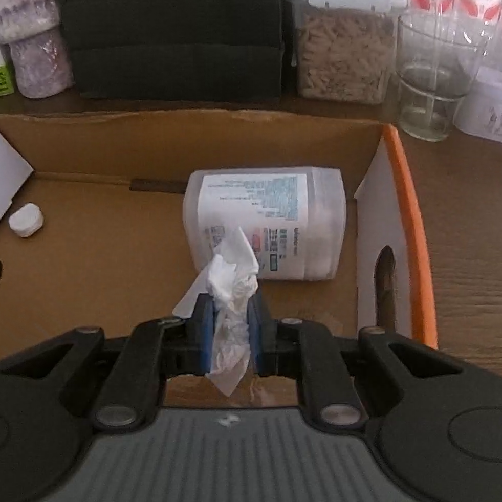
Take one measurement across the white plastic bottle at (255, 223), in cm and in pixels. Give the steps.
Real size: about 8.3 cm
Opposite edges: (183, 223), (345, 223)
Size in the image = 345 - 183 = 162 px
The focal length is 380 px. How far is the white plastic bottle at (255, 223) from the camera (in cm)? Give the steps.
Distance from the camera = focal length * real size / size in the image = 380 * 8.3 / 162 = 19.5 cm
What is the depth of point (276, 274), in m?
0.216
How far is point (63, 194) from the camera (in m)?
0.306
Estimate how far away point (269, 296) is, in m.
0.224
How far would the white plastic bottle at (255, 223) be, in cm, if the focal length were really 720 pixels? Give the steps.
Distance from the camera = focal length * real size / size in the image = 720 * 8.3 / 162 = 36.9 cm
